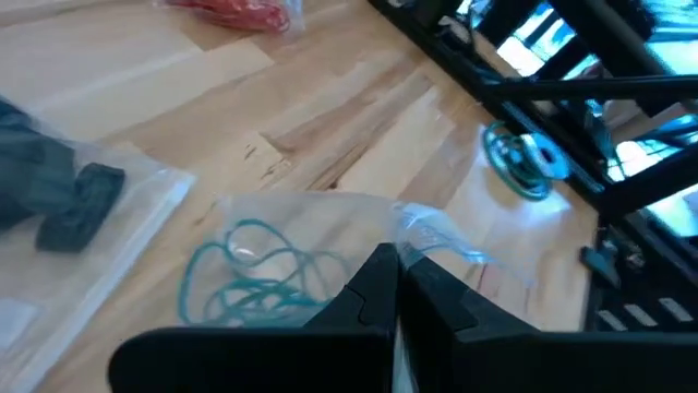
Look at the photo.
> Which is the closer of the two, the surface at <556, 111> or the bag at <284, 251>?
The bag at <284, 251>.
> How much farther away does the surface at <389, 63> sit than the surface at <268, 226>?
Approximately 17.9 cm.
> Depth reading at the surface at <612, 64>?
Approximately 58.3 cm.
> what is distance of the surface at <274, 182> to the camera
Approximately 28.5 cm.
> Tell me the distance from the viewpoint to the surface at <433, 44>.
Approximately 48.2 cm.
